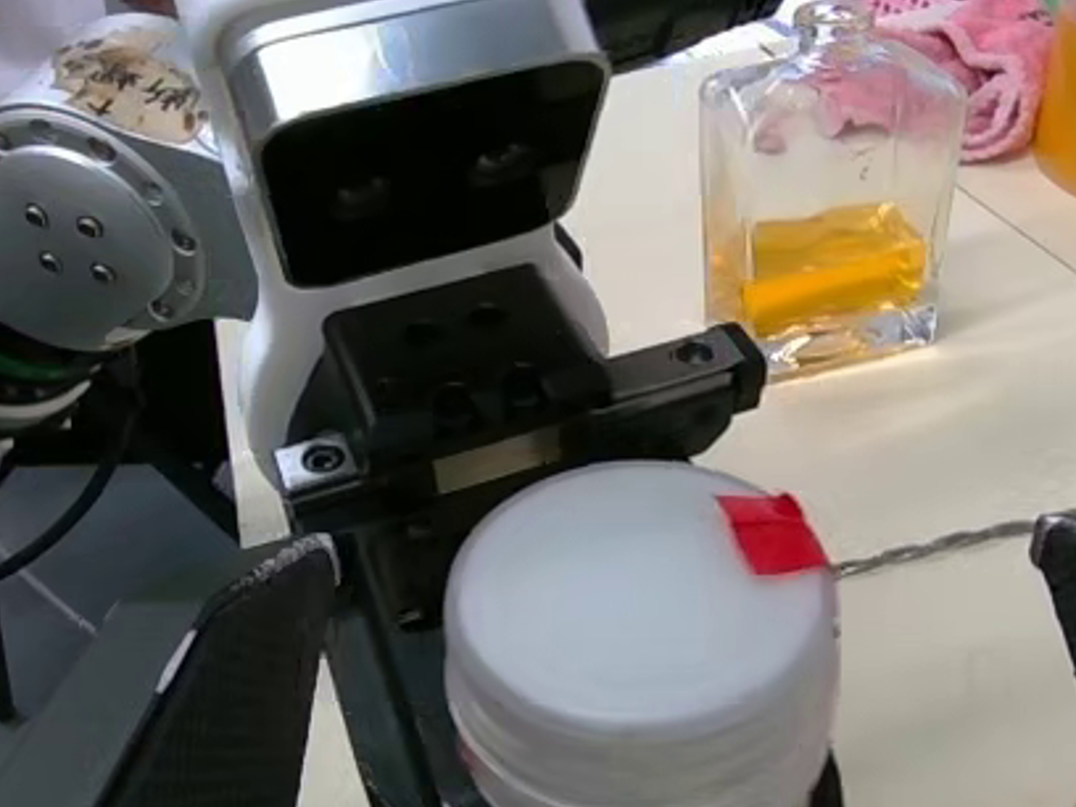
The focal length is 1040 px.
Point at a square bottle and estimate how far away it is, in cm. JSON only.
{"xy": [832, 188], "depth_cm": 40.3}
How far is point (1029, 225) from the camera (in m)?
0.522
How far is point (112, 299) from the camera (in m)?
0.240
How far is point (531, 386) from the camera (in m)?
0.146
